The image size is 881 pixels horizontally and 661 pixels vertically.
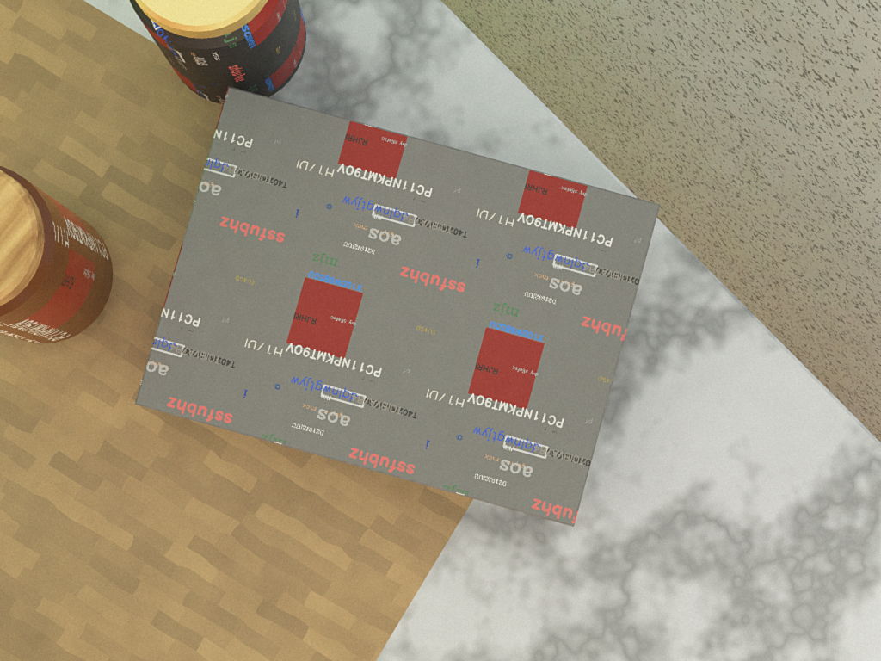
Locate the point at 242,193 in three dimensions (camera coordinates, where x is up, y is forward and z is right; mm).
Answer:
(65, 746, -94)

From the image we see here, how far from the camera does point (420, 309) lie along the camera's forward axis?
0.741 metres

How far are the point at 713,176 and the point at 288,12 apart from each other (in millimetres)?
503

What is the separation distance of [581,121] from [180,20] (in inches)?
27.82

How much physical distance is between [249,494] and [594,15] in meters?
0.460

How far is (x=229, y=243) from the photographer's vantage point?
2.440 ft

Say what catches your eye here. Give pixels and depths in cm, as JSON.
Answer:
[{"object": "box", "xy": [399, 305], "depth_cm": 74.1}]

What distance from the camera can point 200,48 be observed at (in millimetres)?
696

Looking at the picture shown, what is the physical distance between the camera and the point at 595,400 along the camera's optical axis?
0.737 metres

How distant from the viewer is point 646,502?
2.604ft

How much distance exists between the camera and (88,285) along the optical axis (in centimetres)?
74.8

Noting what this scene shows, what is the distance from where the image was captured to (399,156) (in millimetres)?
747

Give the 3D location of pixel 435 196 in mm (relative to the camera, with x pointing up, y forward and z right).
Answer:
(63, 746, -2)

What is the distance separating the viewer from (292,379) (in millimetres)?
738

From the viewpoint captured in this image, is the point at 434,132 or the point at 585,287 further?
the point at 434,132

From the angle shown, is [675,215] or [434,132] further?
[675,215]

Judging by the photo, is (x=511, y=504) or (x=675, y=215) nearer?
(x=511, y=504)

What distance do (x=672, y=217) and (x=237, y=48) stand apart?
0.705 metres
